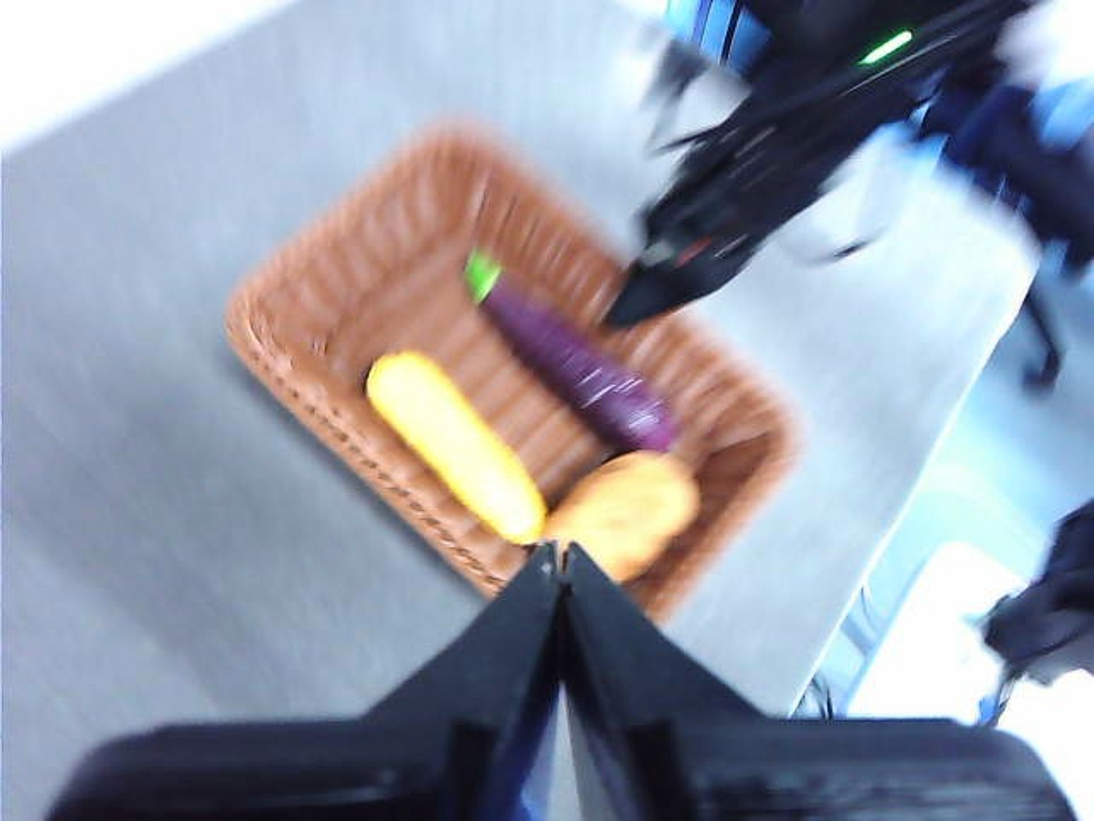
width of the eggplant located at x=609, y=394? 4.2 centimetres.
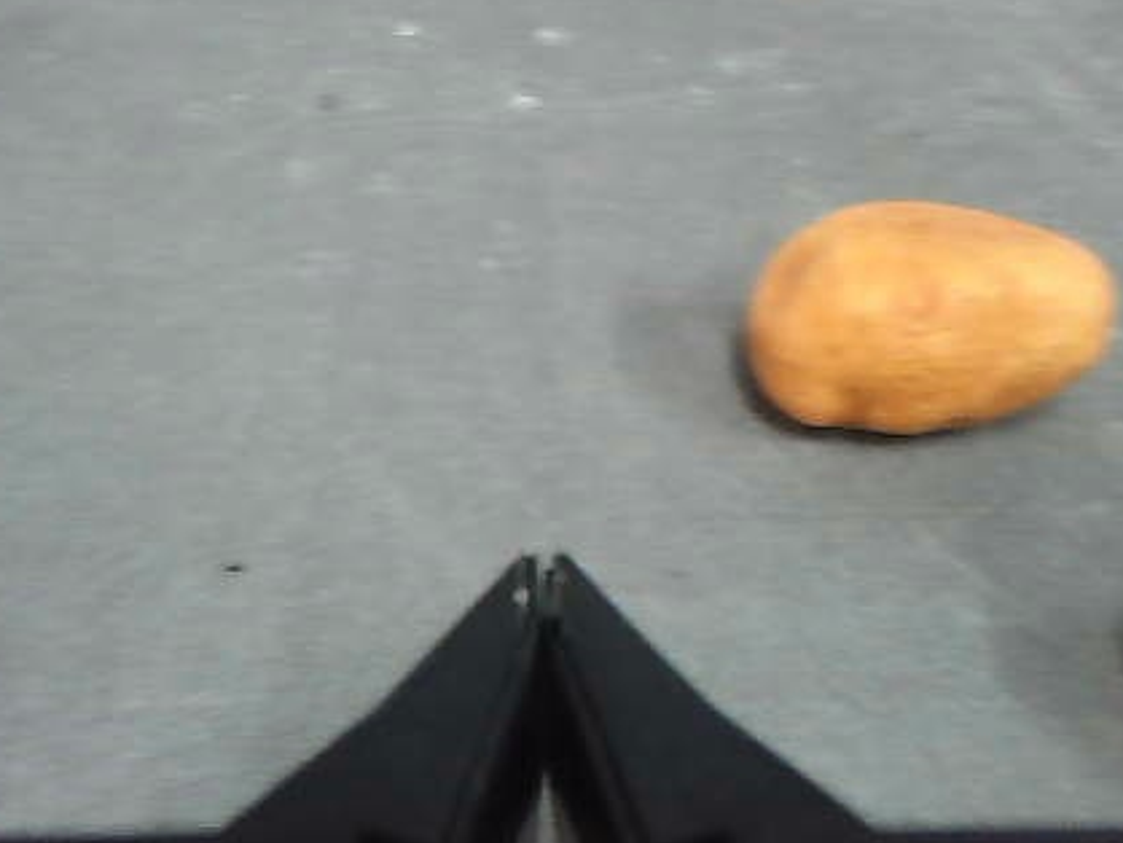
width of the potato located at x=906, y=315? 6.0 centimetres.
